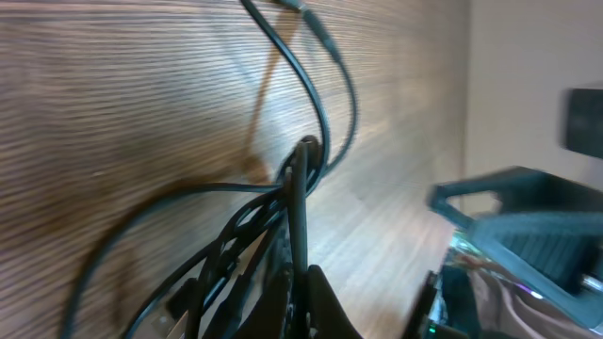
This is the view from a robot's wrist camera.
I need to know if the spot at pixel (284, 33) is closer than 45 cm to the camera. Yes
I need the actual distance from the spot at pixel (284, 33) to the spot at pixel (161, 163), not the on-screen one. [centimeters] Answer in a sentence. The real-world distance between the spot at pixel (284, 33) and the spot at pixel (161, 163) is approximately 11.4 cm.
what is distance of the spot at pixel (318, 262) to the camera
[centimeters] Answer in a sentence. Relative to the camera, the spot at pixel (318, 262) sits at a depth of 25.3 cm.
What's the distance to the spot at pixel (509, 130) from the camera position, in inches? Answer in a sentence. The distance from the camera to the spot at pixel (509, 130) is 31.7 in.
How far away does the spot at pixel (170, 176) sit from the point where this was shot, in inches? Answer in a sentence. The spot at pixel (170, 176) has a depth from the camera of 5.4 in.
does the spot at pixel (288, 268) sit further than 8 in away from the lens No
